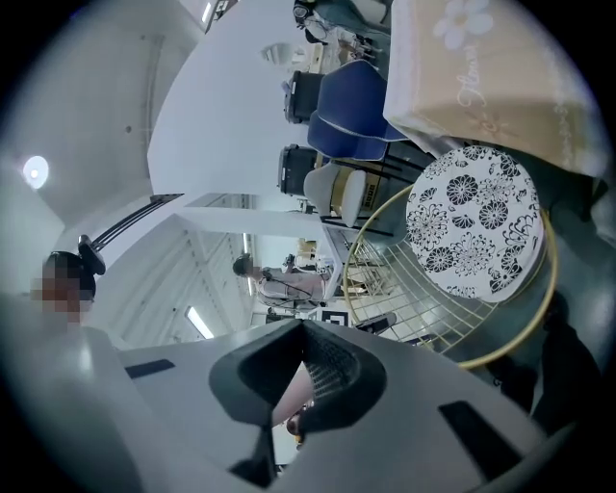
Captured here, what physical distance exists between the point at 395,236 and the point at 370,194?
553 millimetres

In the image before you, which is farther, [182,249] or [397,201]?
[182,249]

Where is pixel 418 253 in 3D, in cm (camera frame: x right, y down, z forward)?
(34.9, 1.2, 38.1)

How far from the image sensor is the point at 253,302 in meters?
4.815

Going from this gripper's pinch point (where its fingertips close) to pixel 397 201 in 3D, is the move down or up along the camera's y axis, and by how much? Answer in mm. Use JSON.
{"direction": "up", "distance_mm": 478}

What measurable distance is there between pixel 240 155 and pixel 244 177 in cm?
36.5

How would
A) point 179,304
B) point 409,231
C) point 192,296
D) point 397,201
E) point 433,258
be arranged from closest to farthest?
point 433,258, point 409,231, point 397,201, point 179,304, point 192,296

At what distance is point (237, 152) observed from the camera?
6.266 ft

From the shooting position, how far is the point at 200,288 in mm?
2570

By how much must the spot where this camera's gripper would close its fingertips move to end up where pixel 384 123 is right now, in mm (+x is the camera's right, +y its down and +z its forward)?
(427, -718, 460)

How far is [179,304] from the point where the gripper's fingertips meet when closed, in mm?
2914

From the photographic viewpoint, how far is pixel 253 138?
1.792 meters

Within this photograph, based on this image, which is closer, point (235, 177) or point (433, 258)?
point (433, 258)

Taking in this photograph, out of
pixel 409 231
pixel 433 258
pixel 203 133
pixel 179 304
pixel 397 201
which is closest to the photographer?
pixel 433 258

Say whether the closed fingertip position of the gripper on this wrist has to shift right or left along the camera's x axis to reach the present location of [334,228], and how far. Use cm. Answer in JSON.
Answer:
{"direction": "right", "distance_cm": 26.5}

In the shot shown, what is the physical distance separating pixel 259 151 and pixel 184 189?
119.9 cm

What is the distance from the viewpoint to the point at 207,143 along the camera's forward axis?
5.833 ft

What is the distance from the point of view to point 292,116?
3.950ft

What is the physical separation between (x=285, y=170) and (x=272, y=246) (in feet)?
11.447

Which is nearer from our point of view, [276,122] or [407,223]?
[407,223]

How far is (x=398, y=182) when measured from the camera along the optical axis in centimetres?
110.8

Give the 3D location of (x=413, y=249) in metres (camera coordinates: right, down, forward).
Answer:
(0.342, 0.000, 0.397)

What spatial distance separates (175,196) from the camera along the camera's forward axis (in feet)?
4.901

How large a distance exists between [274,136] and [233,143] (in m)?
0.668

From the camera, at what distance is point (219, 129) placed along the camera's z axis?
1668 mm

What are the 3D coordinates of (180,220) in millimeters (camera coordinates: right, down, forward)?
(-1749, -406, 1662)

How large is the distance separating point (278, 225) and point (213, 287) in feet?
8.460
